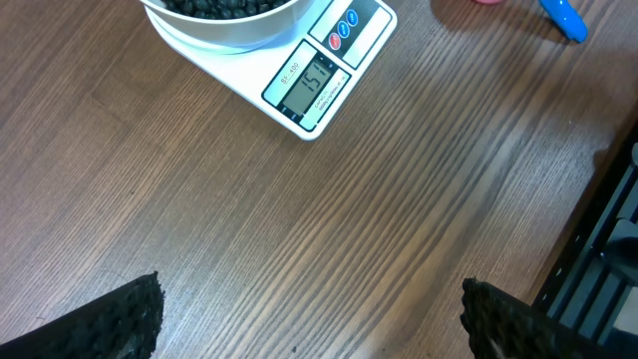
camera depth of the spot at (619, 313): 30.0 cm.
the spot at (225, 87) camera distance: 30.0 cm.
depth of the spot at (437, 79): 31.6 cm.
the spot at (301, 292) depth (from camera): 28.9 cm.
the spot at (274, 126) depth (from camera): 30.1 cm.
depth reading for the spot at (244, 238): 28.9 cm.
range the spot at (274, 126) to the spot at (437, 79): 16.5 cm.
